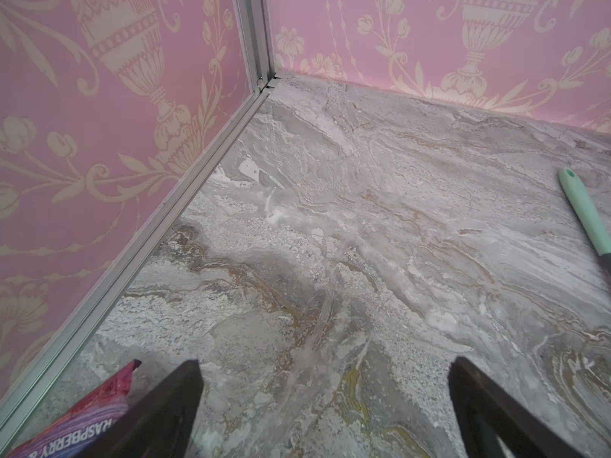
Prompt: which one is more distant the surface at (71, 62) or the surface at (503, 426)
Response: surface at (71, 62)

Prompt: please estimate depth for the surface at (245, 365)
I need it in mm. Leave out the unit.
Response: 186

Prompt: Which is nearer to us in this shot, the surface at (534, 81) or the surface at (523, 387)?
Response: surface at (523, 387)

Prompt: Tell me how far into the scene the surface at (571, 155) sits, measured from the camera. I need it in mm. Leave out the unit.
Response: 291

Prompt: Guess how far the surface at (477, 261) is from the lens. I need it in mm. Leave out the unit.
Response: 221

